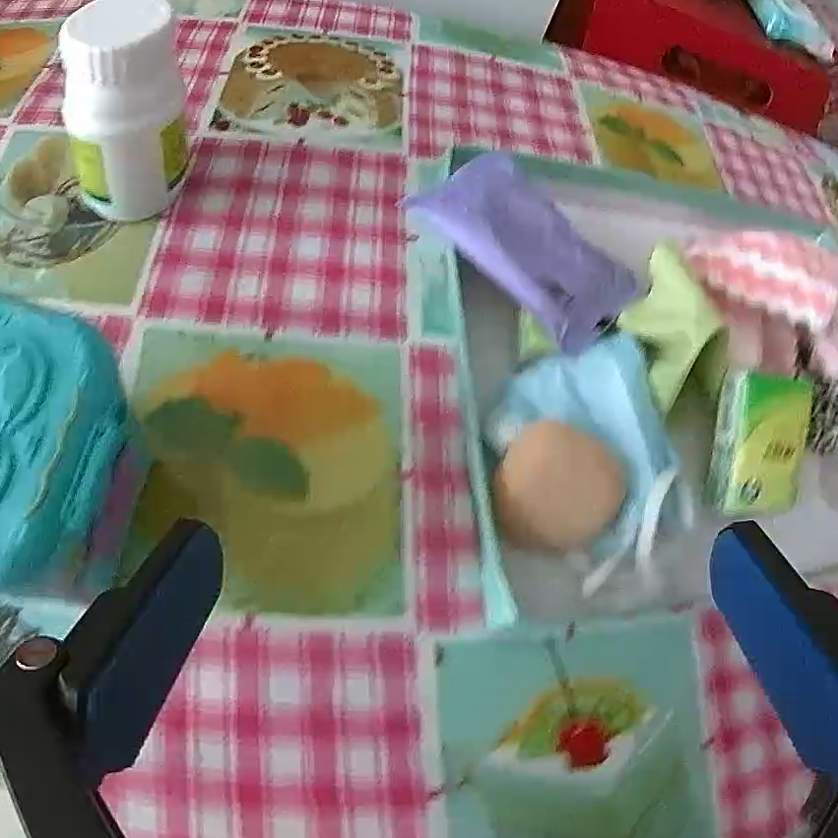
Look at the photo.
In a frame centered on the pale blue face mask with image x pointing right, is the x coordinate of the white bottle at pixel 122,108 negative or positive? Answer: negative
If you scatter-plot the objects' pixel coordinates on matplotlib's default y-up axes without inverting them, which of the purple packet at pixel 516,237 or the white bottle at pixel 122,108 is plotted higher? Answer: the purple packet
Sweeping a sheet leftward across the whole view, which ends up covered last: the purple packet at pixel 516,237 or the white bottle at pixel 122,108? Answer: the white bottle
